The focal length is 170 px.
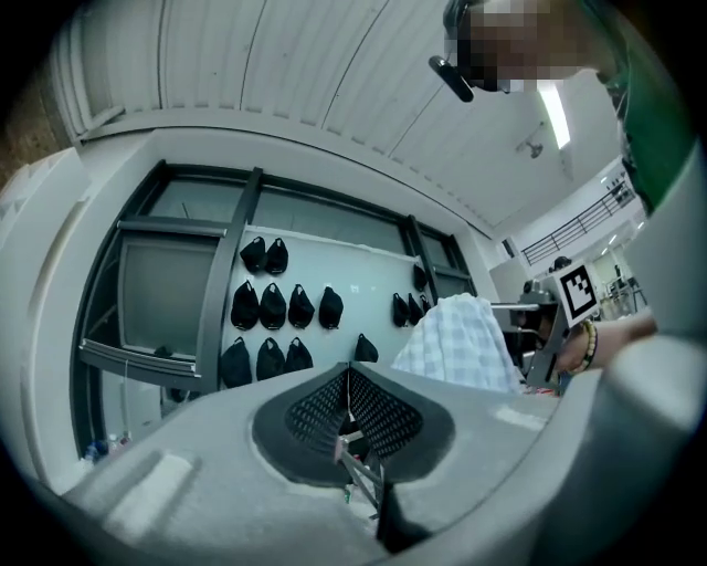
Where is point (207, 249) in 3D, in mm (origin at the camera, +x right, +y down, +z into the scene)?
(-916, -193, 881)

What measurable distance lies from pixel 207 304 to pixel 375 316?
1044 mm

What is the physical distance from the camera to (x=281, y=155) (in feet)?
3.645

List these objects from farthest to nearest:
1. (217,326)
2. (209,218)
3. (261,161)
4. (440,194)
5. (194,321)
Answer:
(440,194) → (261,161) → (209,218) → (194,321) → (217,326)

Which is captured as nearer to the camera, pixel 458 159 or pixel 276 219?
pixel 276 219

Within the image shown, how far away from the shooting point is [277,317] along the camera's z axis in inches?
33.74

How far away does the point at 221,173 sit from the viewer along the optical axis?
108.3cm

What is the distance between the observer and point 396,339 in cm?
119.1

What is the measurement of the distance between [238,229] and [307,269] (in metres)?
0.515

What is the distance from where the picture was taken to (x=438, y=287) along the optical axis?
4.933ft

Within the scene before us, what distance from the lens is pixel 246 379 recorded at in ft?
2.182

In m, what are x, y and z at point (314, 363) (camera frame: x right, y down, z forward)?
(-0.198, 0.486, 0.891)

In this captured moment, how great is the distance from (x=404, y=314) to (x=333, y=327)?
0.587 meters

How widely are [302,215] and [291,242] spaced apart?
0.396 meters

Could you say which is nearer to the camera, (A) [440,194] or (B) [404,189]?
(B) [404,189]

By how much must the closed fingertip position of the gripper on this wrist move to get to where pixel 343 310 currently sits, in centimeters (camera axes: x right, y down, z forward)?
(-4.3, 14.0, 91.5)

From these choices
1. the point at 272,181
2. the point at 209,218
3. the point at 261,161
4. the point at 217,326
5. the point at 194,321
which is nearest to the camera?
the point at 217,326

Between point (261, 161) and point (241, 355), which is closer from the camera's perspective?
point (241, 355)

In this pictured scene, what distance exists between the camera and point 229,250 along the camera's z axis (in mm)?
819

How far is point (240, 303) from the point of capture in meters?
0.791

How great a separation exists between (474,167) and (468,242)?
1.014 metres

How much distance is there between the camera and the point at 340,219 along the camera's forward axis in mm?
1577

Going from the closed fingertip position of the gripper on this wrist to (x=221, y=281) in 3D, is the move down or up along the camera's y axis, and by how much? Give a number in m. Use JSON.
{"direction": "up", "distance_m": 0.041}

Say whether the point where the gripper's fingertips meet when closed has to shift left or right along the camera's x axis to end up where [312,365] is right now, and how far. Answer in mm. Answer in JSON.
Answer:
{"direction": "left", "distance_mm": 203}

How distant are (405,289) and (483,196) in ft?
6.671

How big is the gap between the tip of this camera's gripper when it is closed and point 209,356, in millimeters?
848

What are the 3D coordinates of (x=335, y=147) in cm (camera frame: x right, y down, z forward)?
(-11.6, -114.8, 123.0)
